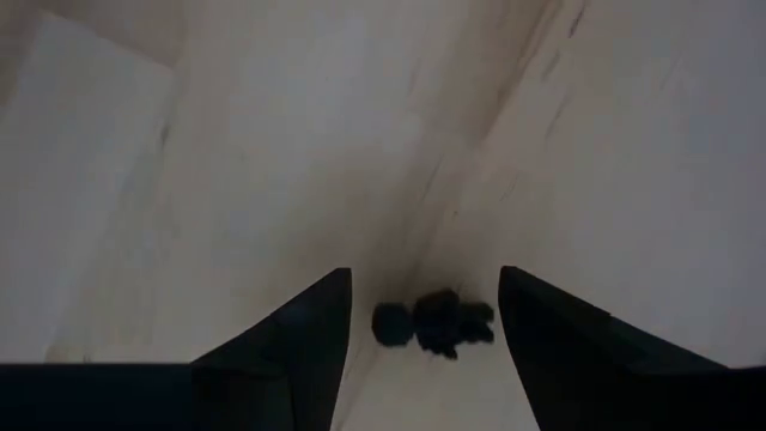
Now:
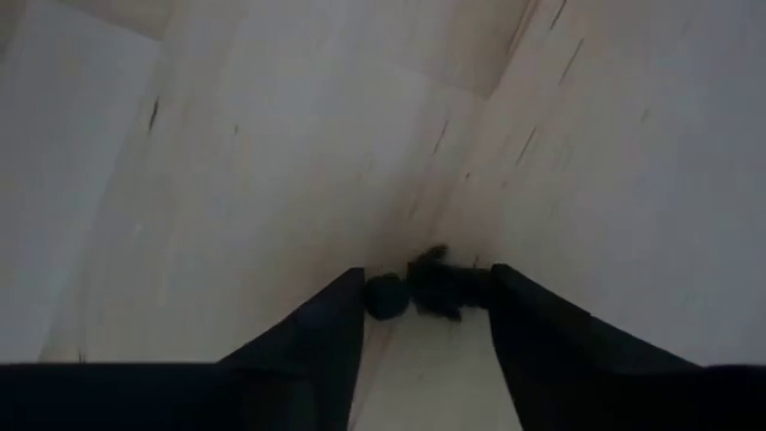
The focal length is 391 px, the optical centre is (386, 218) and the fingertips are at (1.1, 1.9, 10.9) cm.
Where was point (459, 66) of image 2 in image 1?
[453, 116]
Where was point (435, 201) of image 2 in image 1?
[421, 238]
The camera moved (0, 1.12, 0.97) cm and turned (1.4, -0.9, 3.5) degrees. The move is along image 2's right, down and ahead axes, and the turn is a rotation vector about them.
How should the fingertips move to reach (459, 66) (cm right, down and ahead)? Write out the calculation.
Same point in image 1: (453, 116)
Lens distortion: small
Without the rotation = (453, 116) rotated by (-1.4, 0.9, -3.5) degrees = (453, 122)
Shift in y = 122 - 66 = 56 px
Pixels from centre = 122 - 218 = -96 px
Depth = (focal length × move down - pixels from centre × move ahead) / shift = (391 × 1.12 - (-96) × 0.97) / 56 = (437.92 - (-93.12)) / 56 = 531.04 / 56 = 9.5 cm
Right of the camera = (x - centre x) × depth / focal length = (459 - 386) × 9.5 / 391 = 1.8 cm
Down from the camera = (y - centre y) × depth / focal length = (66 - 218) × 9.5 / 391 = -3.7 cm
From the fingertips = (right, down, depth) - fingertips = (1.8, -3.7, 9.5) - (1.1, 1.9, 10.9) = (0.7, -5.6, -1.4) cm
Would the fingertips close on that exact spot? no
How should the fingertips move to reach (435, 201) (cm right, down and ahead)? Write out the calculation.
Same point in image 1: (421, 238)
Lens distortion: small
Without the rotation = (421, 238) rotated by (-1.4, 0.9, -3.5) degrees = (429, 245)
Shift in y = 245 - 201 = 44 px
Pixels from centre = 245 - 218 = 27 px
Depth = (focal length × move down - pixels from centre × move ahead) / shift = (391 × 1.12 - 27 × 0.97) / 44 = (437.92 - 26.19) / 44 = 411.73 / 44 = 9.4 cm
Right of the camera = (x - centre x) × depth / focal length = (435 - 386) × 9.4 / 391 = 1.2 cm
Down from the camera = (y - centre y) × depth / focal length = (201 - 218) × 9.4 / 391 = -0.4 cm
From the fingertips = (right, down, depth) - fingertips = (1.2, -0.4, 9.4) - (1.1, 1.9, 10.9) = (0.1, -2.3, -1.5) cm
Would the fingertips close on that exact spot? no
